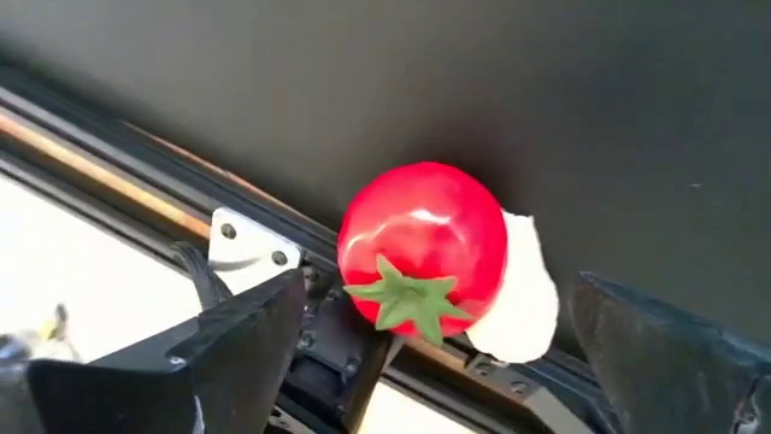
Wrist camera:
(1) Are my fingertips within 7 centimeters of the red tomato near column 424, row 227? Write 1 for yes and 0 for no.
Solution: 1
